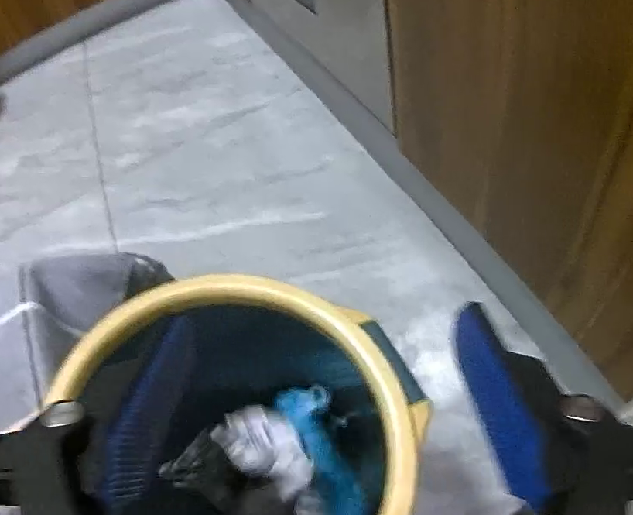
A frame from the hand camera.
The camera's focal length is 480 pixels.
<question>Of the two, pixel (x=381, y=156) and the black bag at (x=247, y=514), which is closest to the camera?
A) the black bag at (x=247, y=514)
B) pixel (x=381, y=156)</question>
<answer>A</answer>
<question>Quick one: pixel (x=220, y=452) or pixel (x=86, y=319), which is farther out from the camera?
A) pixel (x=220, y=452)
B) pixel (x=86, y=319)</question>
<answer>B</answer>
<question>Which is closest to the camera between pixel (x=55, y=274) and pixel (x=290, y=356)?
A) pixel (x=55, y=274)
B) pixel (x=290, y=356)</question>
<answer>B</answer>
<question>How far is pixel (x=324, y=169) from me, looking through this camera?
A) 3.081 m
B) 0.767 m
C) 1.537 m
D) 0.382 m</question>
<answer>B</answer>
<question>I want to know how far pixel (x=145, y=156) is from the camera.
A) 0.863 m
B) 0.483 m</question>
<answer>A</answer>
